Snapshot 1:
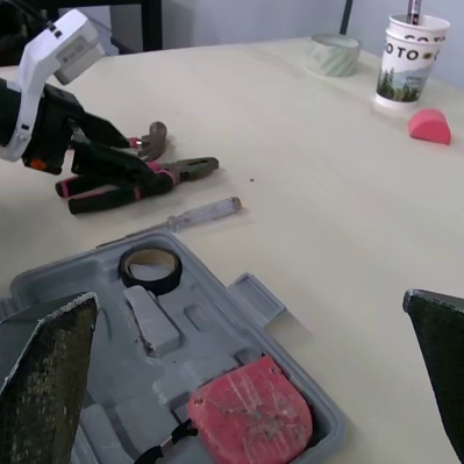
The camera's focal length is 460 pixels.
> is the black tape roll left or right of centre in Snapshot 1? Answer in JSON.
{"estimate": "left"}
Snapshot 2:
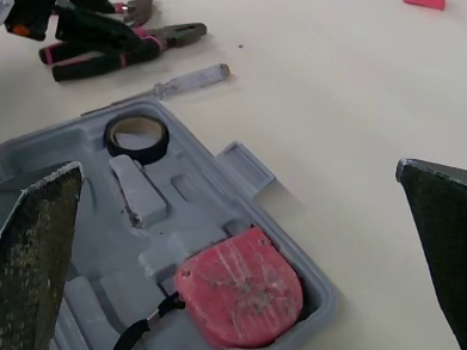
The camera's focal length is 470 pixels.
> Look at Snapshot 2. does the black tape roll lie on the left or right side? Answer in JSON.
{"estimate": "left"}
